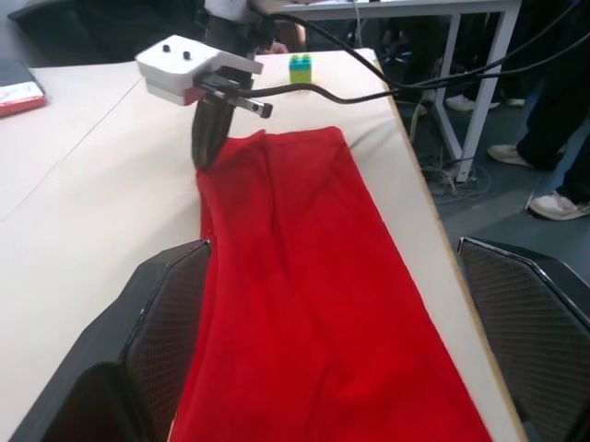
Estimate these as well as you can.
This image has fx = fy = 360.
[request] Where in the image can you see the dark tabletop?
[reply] No dark tabletop visible.
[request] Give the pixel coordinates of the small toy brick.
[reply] (300, 69)
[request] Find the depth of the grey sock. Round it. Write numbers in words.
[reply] Can't see any grey sock.
